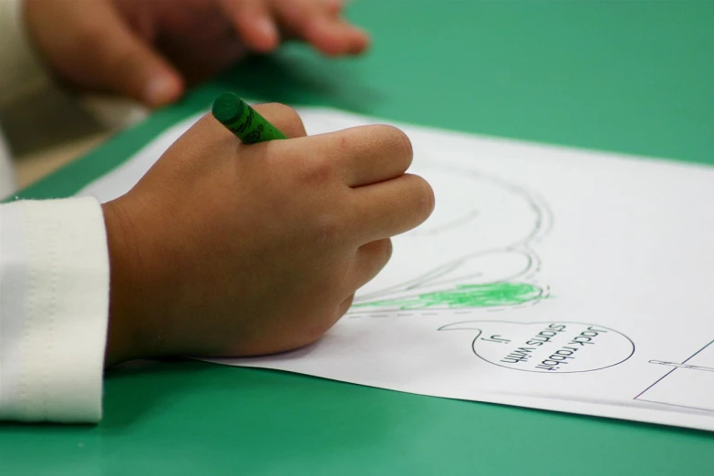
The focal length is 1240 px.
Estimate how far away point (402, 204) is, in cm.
39.0
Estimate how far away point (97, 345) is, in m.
0.36
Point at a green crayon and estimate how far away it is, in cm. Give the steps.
Location: (243, 120)
Opposite edges: (213, 101), (286, 138)
Span in pixels = √((286 − 213)² + (138 − 101)²) = 82 px
Actual span ≈ 2.4 cm
Distance = focal length × actual span ÷ span in pixels = 1240 × 2.4 ÷ 82 = 36.3 cm
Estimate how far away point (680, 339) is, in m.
0.39
